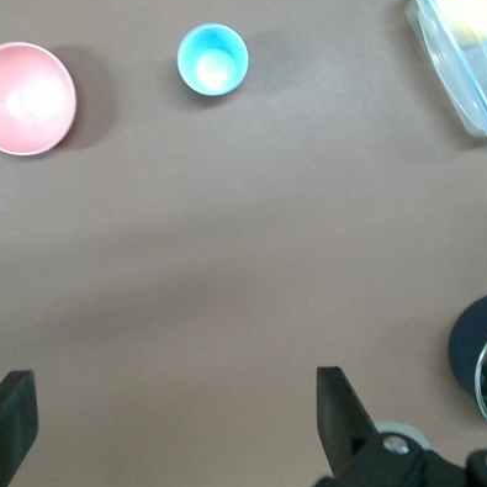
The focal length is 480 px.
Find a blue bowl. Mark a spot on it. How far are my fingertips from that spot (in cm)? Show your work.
Where the fingertips would meet: at (178, 374), depth ~ 16.4 cm
Blue bowl: at (211, 53), depth ~ 58.0 cm
Forward = object depth - fingertip depth = 58.0 - 16.4 = 41.6 cm
Right of the fingertips ~ 1.2 cm
Down from the fingertips ~ -23.8 cm
Distance = sqrt(forward**2 + right**2 + down**2) = sqrt(41.6**2 + 1.2**2 + (-23.8)**2) = 47.9 cm
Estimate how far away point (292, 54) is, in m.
0.59
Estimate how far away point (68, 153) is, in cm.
62.8
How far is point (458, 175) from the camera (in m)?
0.59
